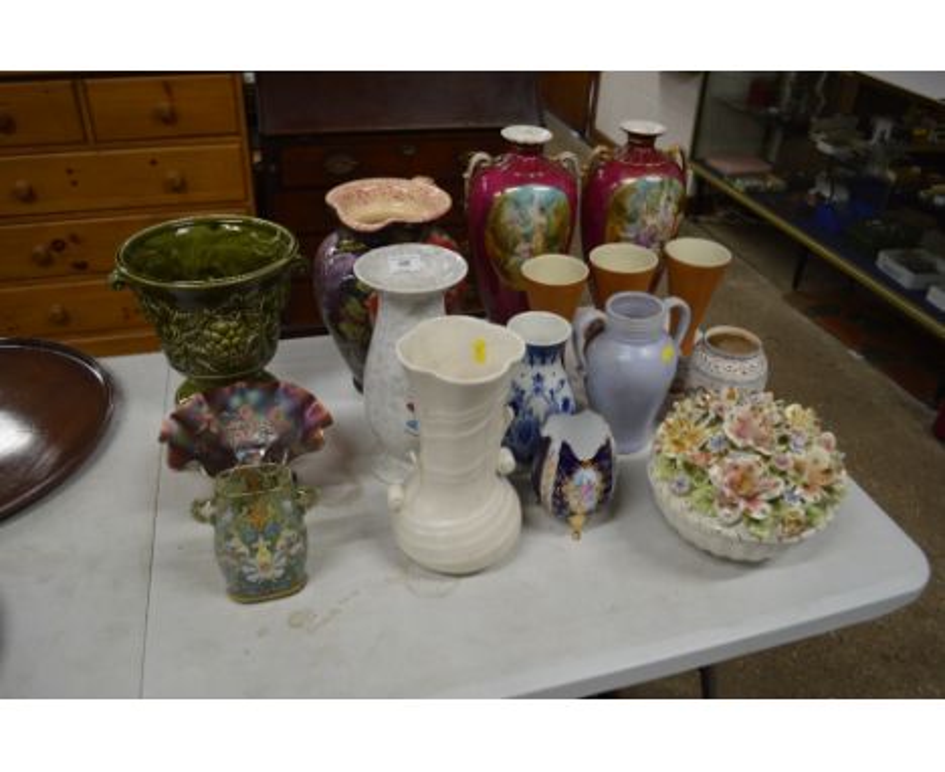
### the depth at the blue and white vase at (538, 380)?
1.32 m

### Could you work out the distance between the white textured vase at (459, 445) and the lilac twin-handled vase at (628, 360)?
0.24 m

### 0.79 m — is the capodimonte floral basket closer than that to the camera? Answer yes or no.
no

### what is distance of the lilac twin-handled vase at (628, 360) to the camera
1.33 m

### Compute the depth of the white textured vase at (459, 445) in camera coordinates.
1.19 m

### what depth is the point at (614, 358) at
1.33 m

